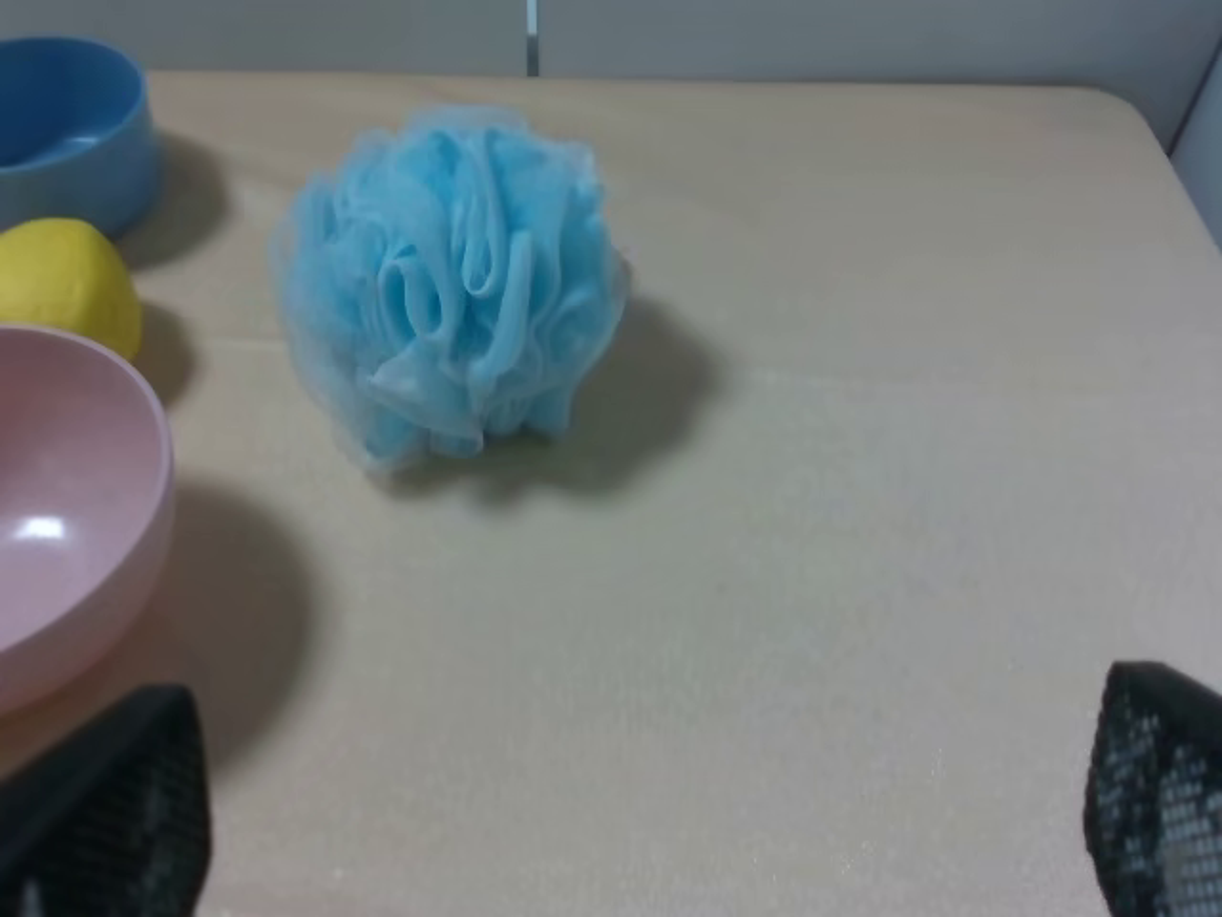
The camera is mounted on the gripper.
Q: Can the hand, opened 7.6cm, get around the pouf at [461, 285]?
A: No
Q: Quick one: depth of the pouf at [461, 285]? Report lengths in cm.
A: 43.2cm
